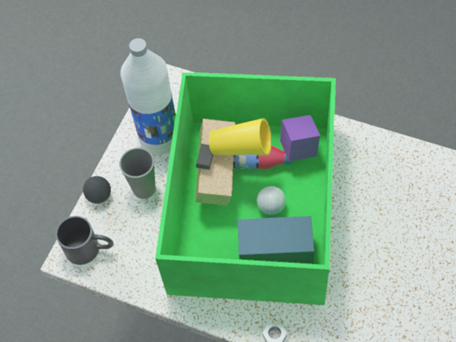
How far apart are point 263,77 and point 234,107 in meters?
0.123

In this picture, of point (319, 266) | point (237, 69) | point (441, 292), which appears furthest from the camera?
point (237, 69)

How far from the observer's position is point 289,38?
2.642 meters

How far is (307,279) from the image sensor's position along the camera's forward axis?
1457 mm

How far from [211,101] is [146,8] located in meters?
1.134

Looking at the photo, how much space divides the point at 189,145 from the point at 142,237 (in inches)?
8.90

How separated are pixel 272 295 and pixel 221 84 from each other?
42.6 cm

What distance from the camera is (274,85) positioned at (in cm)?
163.1

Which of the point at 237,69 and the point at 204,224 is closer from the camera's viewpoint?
the point at 204,224

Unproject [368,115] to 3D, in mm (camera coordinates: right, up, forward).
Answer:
(420, 165, 2479)

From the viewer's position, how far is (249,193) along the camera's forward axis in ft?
5.514

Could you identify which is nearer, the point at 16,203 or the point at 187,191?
the point at 187,191

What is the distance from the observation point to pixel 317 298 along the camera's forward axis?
60.17 inches

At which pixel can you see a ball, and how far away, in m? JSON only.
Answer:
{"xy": [271, 200], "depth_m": 1.610}

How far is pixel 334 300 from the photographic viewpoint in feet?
5.119

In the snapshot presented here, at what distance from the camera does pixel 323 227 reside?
64.31 inches

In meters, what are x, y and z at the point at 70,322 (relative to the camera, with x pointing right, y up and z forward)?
(-0.419, -0.402, 2.206)

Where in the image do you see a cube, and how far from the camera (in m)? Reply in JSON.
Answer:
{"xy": [299, 138], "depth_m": 1.619}

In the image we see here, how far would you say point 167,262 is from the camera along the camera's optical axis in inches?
56.97
